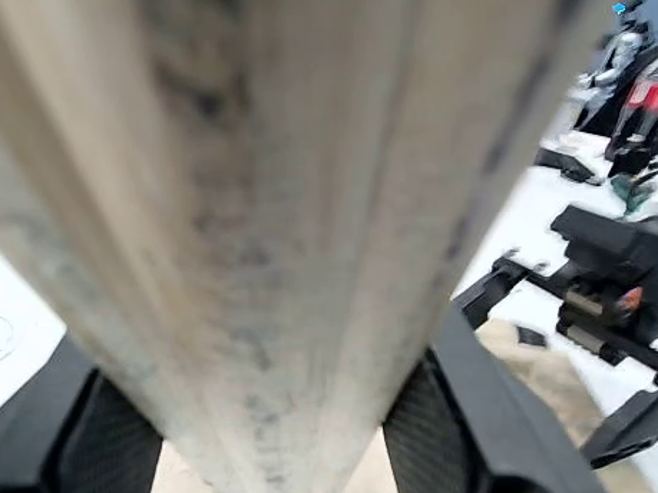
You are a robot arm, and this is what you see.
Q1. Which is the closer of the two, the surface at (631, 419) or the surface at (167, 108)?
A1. The surface at (167, 108)

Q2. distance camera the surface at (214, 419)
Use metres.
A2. 0.064 metres

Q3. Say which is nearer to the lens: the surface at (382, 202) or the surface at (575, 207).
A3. The surface at (382, 202)

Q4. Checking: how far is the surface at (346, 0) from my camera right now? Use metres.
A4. 0.029 metres

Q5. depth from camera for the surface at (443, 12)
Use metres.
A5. 0.031 metres

